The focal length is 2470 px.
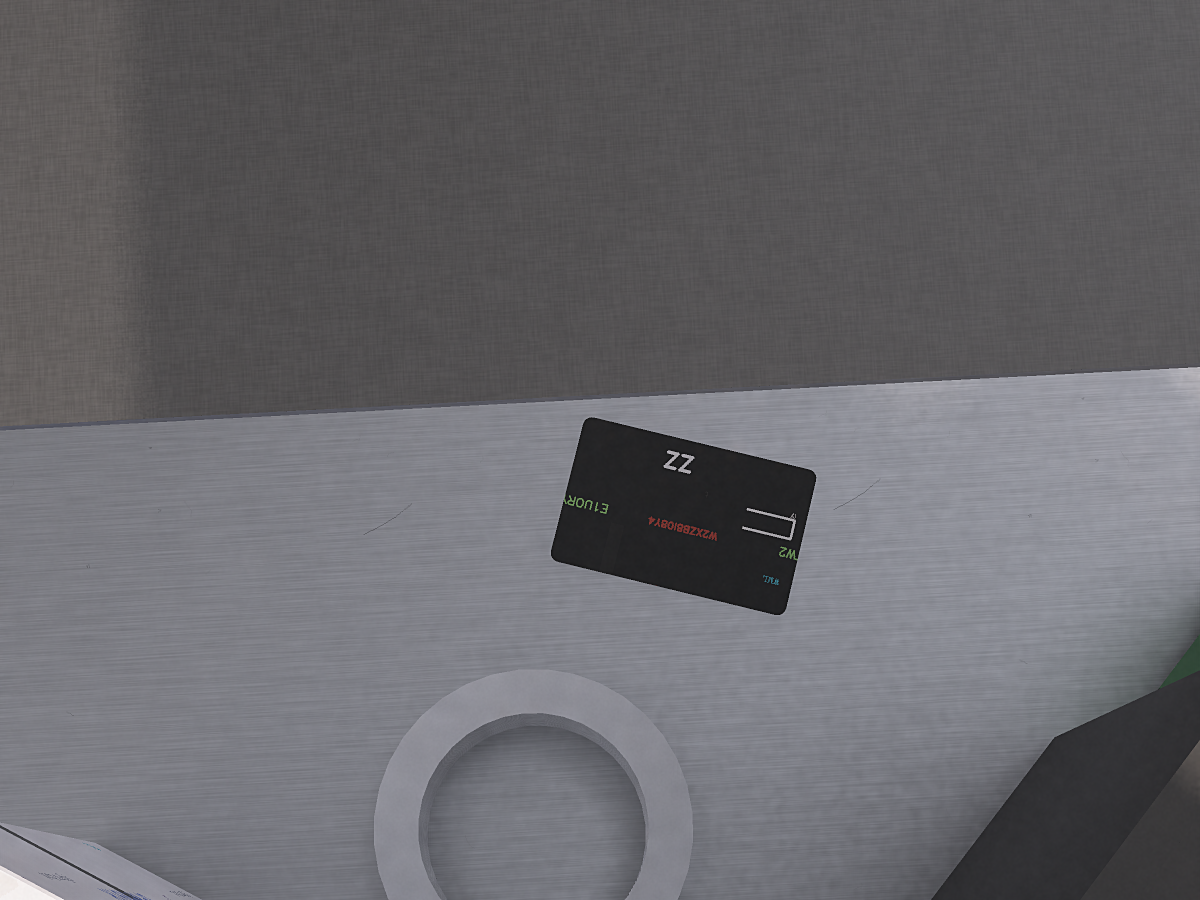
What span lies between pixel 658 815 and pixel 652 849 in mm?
11

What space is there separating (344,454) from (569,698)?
0.132m

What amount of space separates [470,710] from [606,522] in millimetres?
97

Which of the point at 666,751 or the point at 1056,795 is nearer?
the point at 1056,795

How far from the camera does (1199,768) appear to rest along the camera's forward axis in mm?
577

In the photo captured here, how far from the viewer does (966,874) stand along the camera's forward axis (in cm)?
81.4

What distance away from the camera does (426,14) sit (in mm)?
1873

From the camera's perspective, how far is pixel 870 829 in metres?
0.861

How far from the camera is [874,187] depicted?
184.7 centimetres

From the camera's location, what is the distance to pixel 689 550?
880 mm

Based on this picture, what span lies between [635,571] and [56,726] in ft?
0.691

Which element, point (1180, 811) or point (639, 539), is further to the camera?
point (639, 539)

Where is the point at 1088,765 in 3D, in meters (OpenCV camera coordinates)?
(0.144, 0.093, 0.729)

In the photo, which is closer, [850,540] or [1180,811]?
[1180,811]

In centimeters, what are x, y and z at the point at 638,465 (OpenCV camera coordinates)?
(1.4, 0.6, 88.6)

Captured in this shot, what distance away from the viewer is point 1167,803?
57.5 cm

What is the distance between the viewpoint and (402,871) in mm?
811
